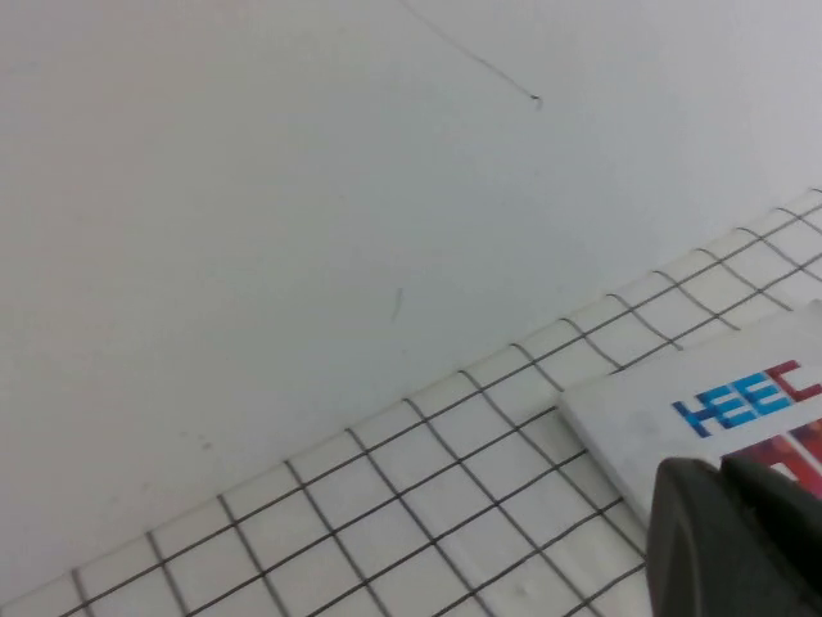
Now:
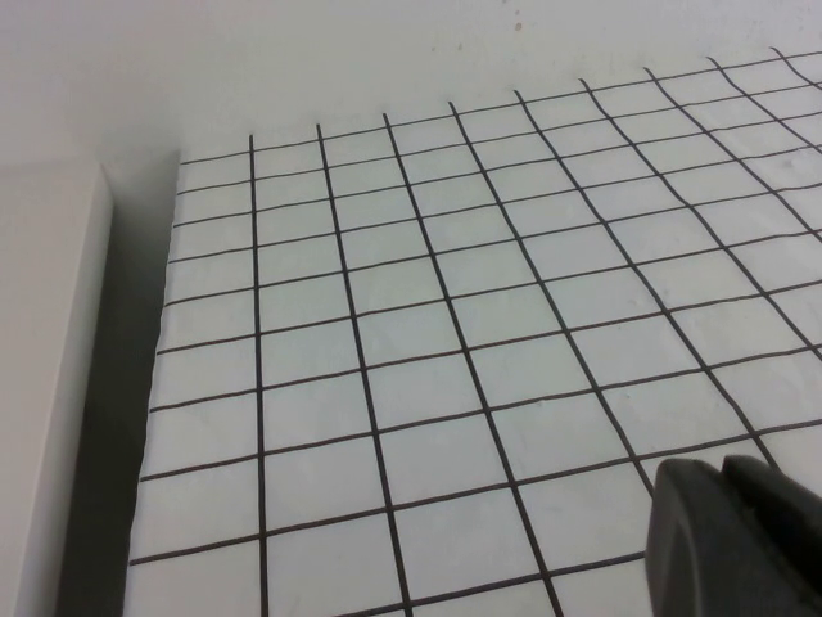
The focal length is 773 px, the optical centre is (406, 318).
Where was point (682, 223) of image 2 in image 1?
out of view
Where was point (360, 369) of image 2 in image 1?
out of view
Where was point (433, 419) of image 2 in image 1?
out of view
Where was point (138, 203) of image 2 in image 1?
out of view
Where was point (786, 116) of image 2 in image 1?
[505, 487]
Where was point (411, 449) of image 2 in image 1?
out of view
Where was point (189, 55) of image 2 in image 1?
out of view
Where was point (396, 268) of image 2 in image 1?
out of view
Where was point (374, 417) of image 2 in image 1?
out of view
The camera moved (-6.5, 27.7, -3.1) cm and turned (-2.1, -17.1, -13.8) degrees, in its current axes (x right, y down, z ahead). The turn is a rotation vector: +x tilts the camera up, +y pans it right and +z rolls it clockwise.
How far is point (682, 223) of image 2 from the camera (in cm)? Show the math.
Same point in image 1: out of view, so can't triangulate
Estimated depth ≈ 45.9 cm
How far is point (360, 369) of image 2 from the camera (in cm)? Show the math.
Same point in image 1: out of view, so can't triangulate
Estimated depth ≈ 39.1 cm
